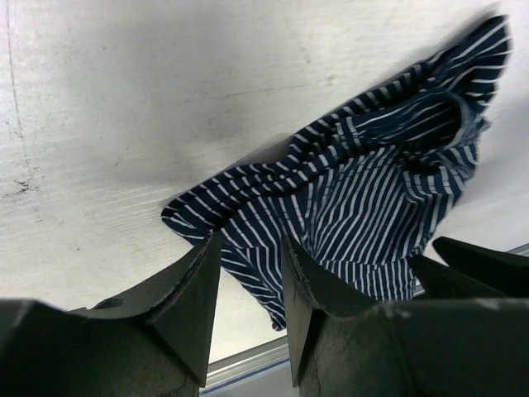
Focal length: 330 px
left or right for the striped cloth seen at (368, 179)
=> Right
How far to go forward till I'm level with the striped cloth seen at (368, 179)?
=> 0.051 metres
